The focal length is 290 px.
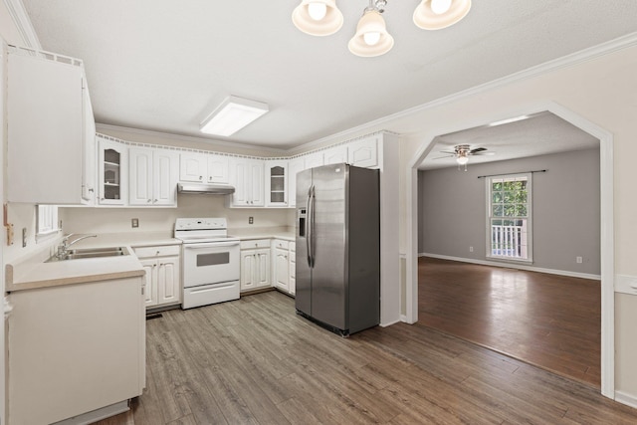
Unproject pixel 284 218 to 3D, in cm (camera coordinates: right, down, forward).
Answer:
(-67, 12, 572)

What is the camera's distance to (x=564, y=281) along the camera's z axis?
560 centimetres

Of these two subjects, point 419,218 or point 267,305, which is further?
point 419,218

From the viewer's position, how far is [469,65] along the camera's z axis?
8.02ft

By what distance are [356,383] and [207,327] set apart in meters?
1.89

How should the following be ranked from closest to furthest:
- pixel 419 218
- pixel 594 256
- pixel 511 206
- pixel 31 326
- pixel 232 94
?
pixel 31 326
pixel 232 94
pixel 594 256
pixel 511 206
pixel 419 218

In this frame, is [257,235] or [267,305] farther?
[257,235]

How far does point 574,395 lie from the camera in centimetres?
213

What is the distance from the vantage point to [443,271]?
656 cm

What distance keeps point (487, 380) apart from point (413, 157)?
230cm

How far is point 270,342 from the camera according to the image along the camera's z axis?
2971 mm

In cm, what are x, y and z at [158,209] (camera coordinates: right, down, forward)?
(-240, -4, 439)

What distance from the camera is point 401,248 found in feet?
11.7

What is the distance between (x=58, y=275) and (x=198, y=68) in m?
1.84

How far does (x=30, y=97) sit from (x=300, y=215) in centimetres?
263

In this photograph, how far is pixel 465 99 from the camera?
118 inches

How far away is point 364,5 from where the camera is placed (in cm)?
174

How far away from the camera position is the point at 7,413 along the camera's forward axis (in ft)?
5.19

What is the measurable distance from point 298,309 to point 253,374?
139cm

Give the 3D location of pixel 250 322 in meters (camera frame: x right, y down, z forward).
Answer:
(-0.81, 1.32, 3.49)

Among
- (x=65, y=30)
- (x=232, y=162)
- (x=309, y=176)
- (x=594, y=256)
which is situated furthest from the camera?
(x=594, y=256)

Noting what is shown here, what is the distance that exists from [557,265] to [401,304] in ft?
15.7

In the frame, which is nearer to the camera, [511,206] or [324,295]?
[324,295]
